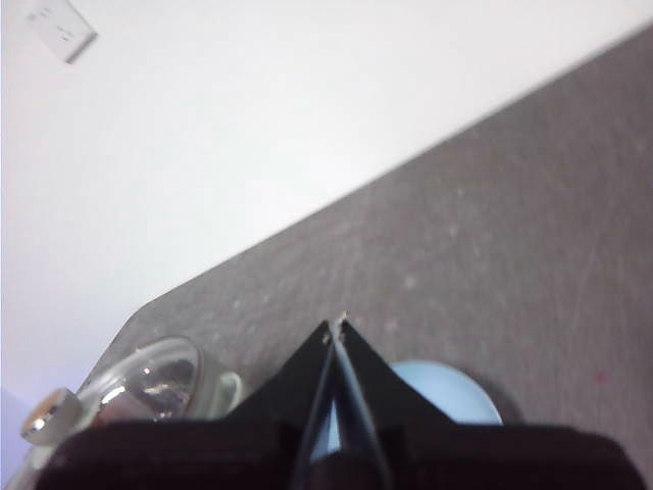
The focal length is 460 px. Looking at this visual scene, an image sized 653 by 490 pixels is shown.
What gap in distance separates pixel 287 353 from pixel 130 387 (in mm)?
184

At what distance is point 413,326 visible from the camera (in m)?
0.483

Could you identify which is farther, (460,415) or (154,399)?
(154,399)

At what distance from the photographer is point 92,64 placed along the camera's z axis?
0.809m

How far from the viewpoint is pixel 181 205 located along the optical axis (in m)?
0.948

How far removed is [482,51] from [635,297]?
1.595ft

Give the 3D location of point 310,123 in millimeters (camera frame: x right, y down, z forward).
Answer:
(-43, -213, 810)

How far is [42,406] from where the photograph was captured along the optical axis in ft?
1.253

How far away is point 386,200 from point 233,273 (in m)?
0.362

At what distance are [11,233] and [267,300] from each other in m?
0.714

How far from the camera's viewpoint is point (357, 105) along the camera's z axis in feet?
2.565

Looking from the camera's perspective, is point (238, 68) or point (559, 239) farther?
point (238, 68)

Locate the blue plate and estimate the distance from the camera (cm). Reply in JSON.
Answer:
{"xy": [444, 392], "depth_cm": 38.5}

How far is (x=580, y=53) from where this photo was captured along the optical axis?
69.0 cm

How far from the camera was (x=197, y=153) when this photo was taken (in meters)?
0.875

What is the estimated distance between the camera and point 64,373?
1320 mm

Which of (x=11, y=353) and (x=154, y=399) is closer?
(x=154, y=399)

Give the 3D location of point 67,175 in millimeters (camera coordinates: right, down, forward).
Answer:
(-544, -140, 943)
